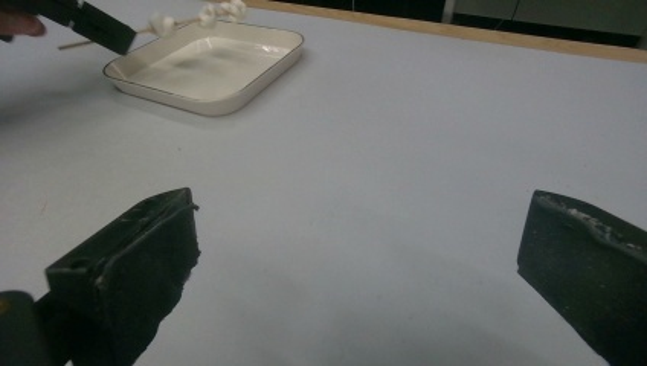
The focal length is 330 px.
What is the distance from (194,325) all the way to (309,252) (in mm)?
63

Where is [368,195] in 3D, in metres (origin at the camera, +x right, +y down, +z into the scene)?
(0.028, 0.008, 0.201)

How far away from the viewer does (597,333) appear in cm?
6.8

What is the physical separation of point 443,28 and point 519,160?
0.970ft

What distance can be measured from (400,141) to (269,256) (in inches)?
4.96

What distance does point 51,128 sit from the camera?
26.5 centimetres

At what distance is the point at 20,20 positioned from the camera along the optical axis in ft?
0.795

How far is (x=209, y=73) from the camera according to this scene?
0.322 m

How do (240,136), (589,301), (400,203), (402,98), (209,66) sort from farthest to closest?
(209,66) > (402,98) > (240,136) > (400,203) > (589,301)

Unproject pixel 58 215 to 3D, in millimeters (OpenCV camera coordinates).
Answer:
(-159, 20, 198)

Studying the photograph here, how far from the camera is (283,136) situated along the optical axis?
24.7 cm

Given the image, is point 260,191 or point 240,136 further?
point 240,136

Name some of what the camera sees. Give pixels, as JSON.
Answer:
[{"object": "skewer", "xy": [165, 25]}]

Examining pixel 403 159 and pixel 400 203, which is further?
pixel 403 159

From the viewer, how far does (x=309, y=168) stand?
221mm

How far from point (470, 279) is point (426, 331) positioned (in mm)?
36

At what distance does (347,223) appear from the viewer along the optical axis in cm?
18.7

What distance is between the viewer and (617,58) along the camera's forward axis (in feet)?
1.173
